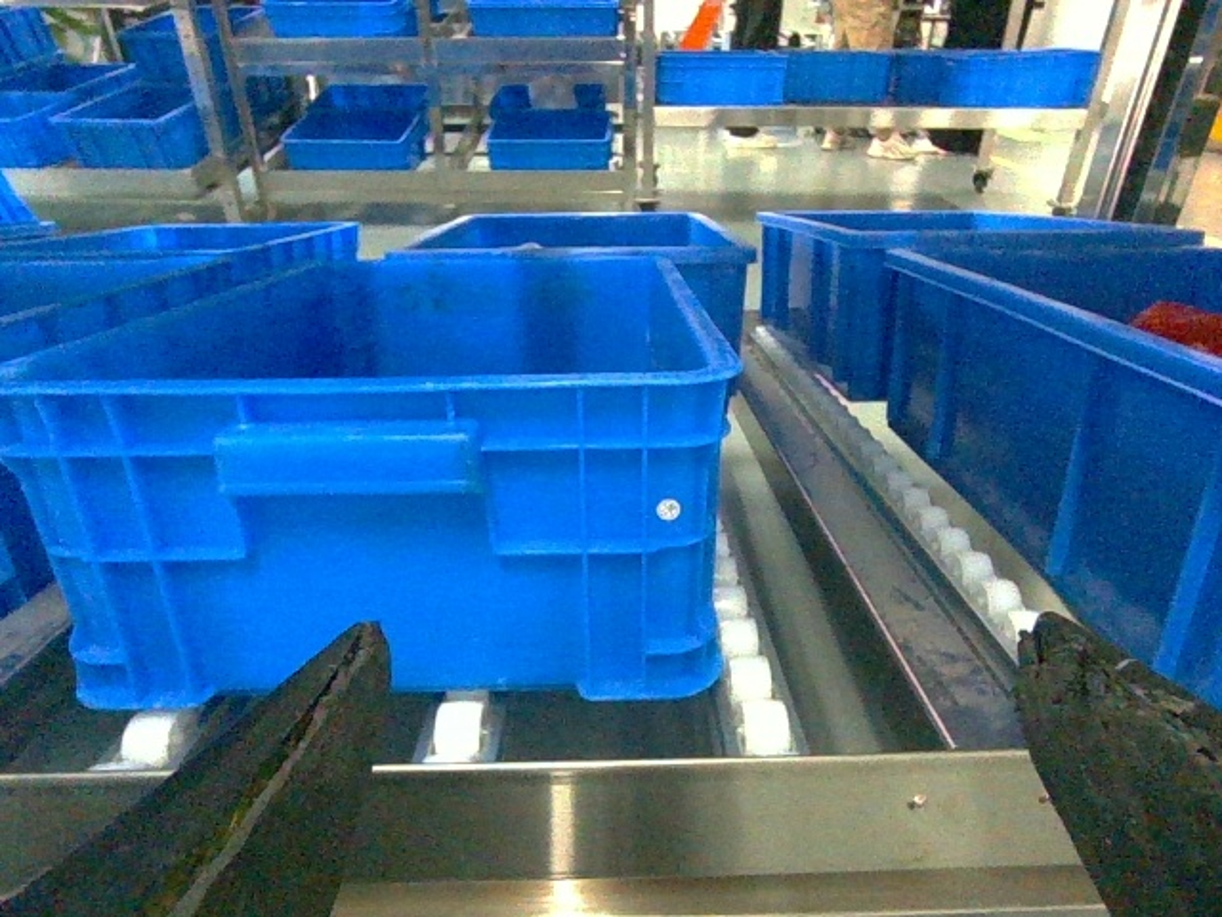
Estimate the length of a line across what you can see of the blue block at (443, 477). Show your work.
Actual size ≈ 29.5 cm
Edges: (24, 486), (717, 472)
Apparent size = sqrt((717 - 24)^2 + (486 - 472)^2) = 693 px
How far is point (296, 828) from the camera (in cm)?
7.7
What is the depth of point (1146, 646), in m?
0.399
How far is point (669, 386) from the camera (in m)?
0.305
